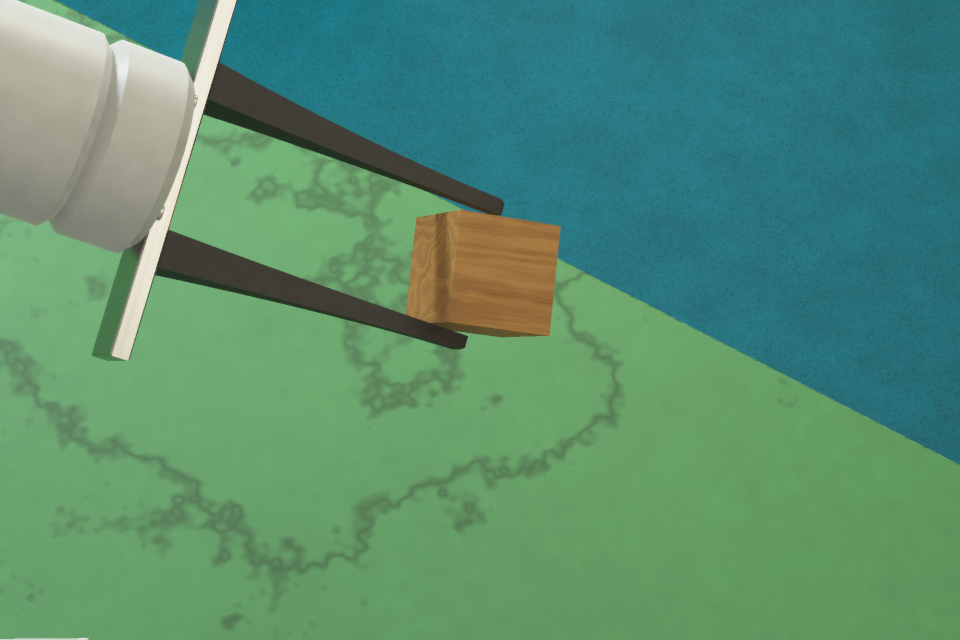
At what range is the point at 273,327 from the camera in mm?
824

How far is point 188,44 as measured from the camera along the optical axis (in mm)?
594

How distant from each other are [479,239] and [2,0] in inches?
6.31

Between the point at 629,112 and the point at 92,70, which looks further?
the point at 629,112

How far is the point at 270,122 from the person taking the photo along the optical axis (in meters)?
0.588

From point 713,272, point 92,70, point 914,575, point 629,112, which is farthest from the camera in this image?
point 629,112

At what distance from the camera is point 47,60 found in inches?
21.26

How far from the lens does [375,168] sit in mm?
608

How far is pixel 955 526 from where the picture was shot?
75.8 cm

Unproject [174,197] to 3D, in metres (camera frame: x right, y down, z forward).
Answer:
(-0.090, -0.036, 0.571)

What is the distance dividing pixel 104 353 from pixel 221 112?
0.082 meters

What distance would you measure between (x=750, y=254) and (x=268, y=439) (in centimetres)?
104.0

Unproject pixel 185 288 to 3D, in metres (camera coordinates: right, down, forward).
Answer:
(-0.127, -0.014, 0.838)

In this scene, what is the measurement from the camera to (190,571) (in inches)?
29.87

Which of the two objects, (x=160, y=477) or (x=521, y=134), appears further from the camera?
(x=521, y=134)

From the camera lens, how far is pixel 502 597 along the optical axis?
0.747m

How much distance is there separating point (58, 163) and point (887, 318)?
127.7cm

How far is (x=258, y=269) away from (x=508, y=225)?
81 mm

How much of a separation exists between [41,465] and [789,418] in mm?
304

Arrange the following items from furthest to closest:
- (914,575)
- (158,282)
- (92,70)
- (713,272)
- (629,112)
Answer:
(629,112) → (713,272) → (158,282) → (914,575) → (92,70)

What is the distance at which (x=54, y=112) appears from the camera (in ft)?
1.766

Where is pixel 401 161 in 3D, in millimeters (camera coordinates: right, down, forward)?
(-25, -50, 610)
